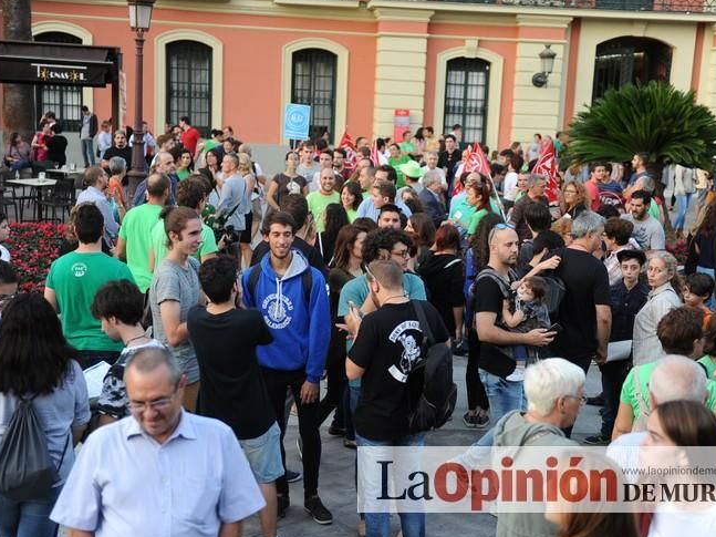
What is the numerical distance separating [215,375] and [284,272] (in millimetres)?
988

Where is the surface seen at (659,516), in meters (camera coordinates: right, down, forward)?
(1.08, 0.89, 3.00)

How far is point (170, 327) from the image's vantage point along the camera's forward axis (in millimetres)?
5108

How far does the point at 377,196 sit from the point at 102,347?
3528 millimetres

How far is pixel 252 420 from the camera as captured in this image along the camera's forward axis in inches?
182

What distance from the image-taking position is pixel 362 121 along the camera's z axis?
2407 cm

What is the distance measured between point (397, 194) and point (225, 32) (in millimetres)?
15119

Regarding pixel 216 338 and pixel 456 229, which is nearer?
pixel 216 338

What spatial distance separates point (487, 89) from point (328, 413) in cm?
1917

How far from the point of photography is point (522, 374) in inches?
214

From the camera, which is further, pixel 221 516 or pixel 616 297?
pixel 616 297

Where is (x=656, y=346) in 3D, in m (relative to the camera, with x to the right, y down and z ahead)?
(2.09, 0.54, 5.86)

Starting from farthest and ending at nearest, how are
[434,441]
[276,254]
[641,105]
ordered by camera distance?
[641,105] > [434,441] > [276,254]

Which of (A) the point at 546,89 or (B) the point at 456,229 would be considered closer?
(B) the point at 456,229

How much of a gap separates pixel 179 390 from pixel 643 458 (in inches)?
66.8

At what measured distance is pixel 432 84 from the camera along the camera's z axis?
23.5 metres

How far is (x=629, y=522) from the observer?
111 inches

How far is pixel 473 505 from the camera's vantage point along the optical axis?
5.57 metres

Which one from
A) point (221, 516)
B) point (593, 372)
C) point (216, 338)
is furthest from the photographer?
point (593, 372)

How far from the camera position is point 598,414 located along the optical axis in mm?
7514

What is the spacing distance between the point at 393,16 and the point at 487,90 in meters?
3.46

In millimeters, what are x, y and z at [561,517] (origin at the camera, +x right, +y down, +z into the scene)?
(684, 836, 2823)

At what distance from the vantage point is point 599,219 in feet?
20.0
